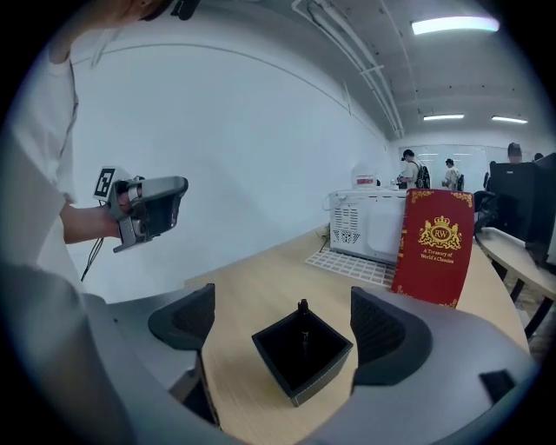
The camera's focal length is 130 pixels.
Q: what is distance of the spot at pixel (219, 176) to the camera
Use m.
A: around 0.632 meters
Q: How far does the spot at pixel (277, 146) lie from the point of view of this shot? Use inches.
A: around 32.5 inches
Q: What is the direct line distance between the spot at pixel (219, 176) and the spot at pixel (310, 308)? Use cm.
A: around 69.2 centimeters
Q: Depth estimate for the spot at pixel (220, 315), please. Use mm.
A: around 293 millimeters
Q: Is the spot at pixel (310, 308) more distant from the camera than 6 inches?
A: yes
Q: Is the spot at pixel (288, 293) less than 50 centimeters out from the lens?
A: yes
